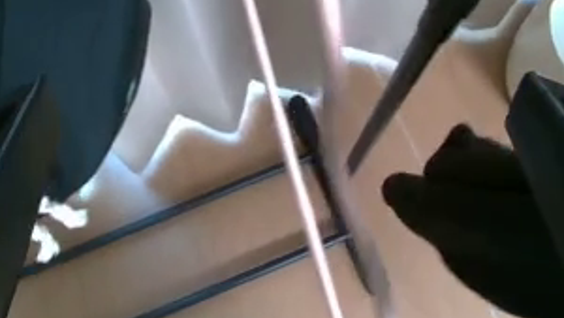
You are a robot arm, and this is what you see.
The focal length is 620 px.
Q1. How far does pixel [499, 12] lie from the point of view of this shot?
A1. Approximately 118.9 centimeters.

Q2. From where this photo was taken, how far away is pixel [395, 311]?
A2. Approximately 114.4 centimeters.

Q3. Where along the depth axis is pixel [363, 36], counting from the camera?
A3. Approximately 117.3 centimeters.

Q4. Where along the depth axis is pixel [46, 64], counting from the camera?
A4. Approximately 42.7 centimeters.

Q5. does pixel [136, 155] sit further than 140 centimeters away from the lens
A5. Nope.

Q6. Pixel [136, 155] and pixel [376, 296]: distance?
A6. Approximately 50.4 centimeters.

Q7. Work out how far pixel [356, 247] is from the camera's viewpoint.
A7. Approximately 115.6 centimeters.

